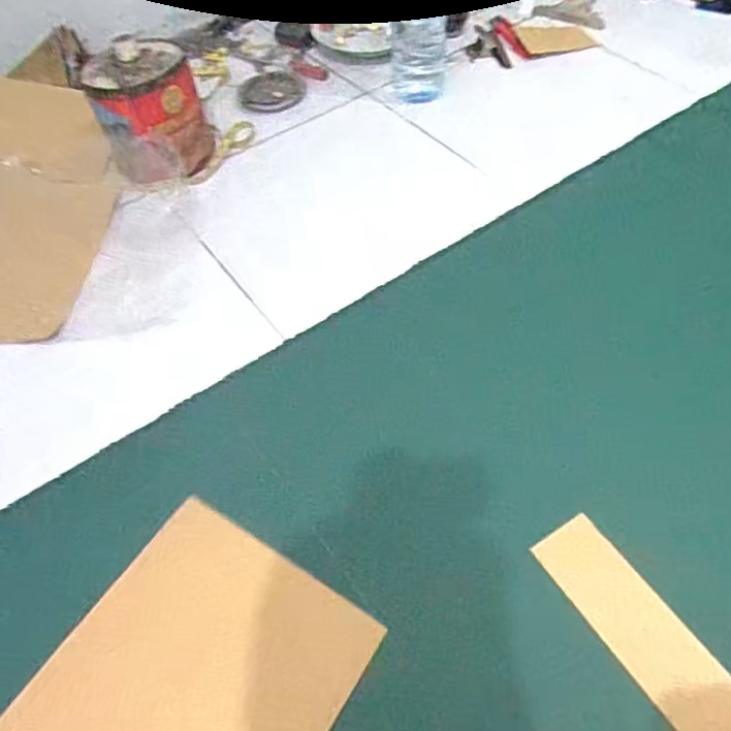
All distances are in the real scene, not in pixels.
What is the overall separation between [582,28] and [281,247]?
0.689 m

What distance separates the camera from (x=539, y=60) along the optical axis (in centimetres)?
103.3

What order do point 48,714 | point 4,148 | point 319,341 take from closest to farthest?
point 48,714 → point 319,341 → point 4,148

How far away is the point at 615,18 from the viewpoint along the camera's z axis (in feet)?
3.509

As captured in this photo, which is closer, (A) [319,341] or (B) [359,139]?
(A) [319,341]

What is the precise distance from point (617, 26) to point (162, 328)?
3.102 feet

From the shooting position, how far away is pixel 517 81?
3.304ft

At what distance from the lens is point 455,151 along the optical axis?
948 mm

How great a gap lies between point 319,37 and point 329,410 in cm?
75.2

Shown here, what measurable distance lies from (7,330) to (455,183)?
2.284ft

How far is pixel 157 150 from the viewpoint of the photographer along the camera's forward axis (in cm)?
82.2

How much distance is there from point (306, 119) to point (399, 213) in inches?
9.40

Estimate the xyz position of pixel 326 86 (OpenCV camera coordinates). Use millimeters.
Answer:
(-66, -475, 1020)

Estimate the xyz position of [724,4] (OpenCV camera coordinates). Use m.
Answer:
(0.644, -0.647, 1.075)

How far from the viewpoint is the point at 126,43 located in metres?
0.822

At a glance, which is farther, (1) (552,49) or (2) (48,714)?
(1) (552,49)

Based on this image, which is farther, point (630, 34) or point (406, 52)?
point (630, 34)

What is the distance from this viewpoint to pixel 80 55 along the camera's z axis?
104.2 cm

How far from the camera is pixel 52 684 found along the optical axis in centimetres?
51.2

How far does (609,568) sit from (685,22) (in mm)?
1005

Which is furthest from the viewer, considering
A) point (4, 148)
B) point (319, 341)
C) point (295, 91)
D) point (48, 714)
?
point (295, 91)

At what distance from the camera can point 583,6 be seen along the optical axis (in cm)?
107.4

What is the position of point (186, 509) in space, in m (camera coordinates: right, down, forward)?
(-0.178, 0.143, 0.595)
